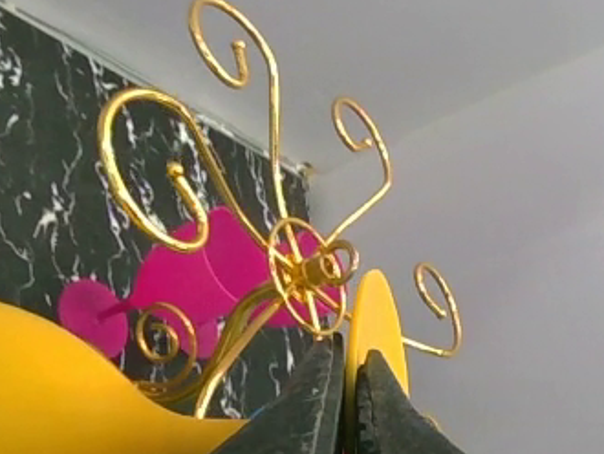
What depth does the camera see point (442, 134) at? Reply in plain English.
1.042 m from the camera.
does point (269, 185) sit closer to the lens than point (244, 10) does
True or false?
false
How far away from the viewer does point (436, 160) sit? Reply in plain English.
The depth is 1.032 m.
